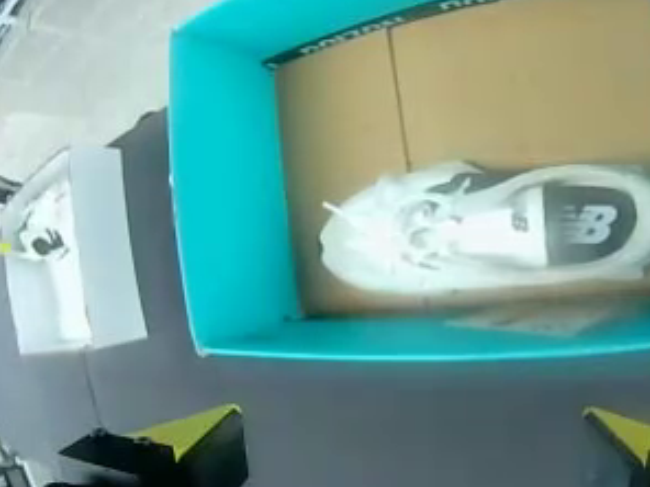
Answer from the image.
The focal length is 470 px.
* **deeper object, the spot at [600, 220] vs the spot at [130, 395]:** the spot at [130, 395]
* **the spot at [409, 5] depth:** 14.8 inches
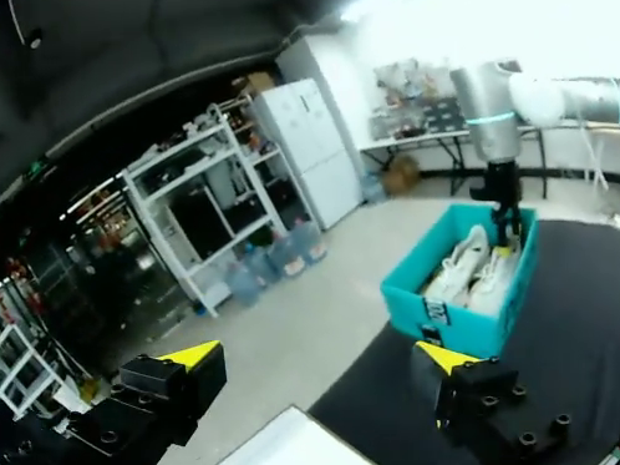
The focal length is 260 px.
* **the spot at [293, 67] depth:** 127.4 inches
